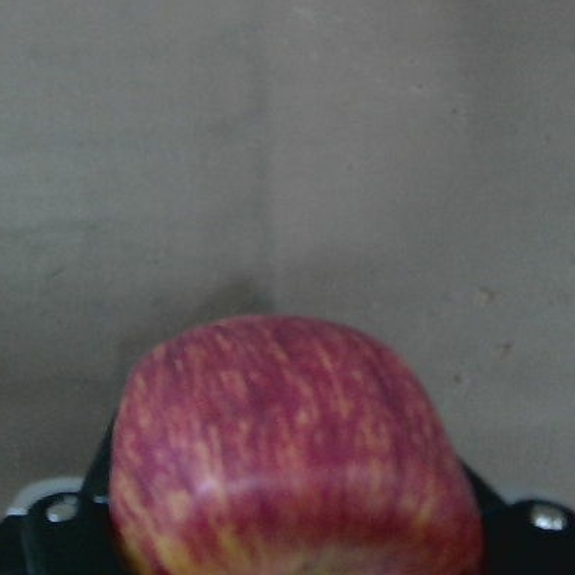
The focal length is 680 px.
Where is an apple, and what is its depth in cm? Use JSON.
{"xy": [279, 445], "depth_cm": 9.7}
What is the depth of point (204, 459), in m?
0.098
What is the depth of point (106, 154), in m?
0.154
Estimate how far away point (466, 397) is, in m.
0.159
